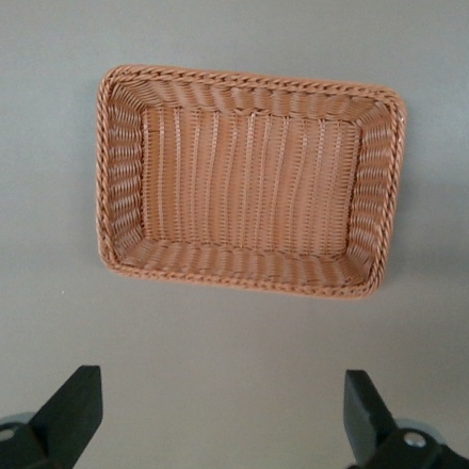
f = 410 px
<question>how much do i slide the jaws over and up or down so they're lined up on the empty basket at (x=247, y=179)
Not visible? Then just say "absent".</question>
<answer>0.7 centimetres right, 10.1 centimetres up</answer>
